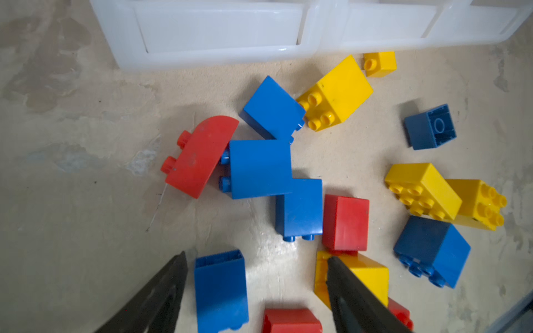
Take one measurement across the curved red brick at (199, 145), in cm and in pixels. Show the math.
True size ≈ 4.4 cm
Edge pixels: (176, 188), (217, 115)
Size in pixels = √((217 − 176)² + (188 − 115)²) = 84 px
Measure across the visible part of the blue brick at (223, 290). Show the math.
True size ≈ 3.2 cm
Edge pixels: (195, 293), (246, 289)
Size in pixels = √((246 − 195)² + (293 − 289)²) = 51 px
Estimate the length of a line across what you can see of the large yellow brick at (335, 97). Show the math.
True size ≈ 3.2 cm
Edge pixels: (320, 79), (350, 115)
Size in pixels = √((350 − 320)² + (115 − 79)²) = 47 px
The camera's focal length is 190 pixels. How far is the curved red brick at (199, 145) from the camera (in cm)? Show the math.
Distance = focal length × true size / size in pixels = 190 × 4.4 / 84 = 10.0 cm
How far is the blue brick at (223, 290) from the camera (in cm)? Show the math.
Distance = focal length × true size / size in pixels = 190 × 3.2 / 51 = 11.9 cm
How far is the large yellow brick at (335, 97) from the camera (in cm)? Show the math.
Distance = focal length × true size / size in pixels = 190 × 3.2 / 47 = 12.9 cm
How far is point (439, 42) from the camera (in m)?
0.159
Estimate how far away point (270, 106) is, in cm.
13.4
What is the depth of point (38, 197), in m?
0.107
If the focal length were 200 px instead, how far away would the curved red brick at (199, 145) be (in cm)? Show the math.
Distance = focal length × true size / size in pixels = 200 × 4.4 / 84 = 10.5 cm
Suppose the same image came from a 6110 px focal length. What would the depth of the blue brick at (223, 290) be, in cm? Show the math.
Distance = focal length × true size / size in pixels = 6110 × 3.2 / 51 = 383.4 cm
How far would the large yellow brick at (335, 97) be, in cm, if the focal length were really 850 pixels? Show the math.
Distance = focal length × true size / size in pixels = 850 × 3.2 / 47 = 57.9 cm
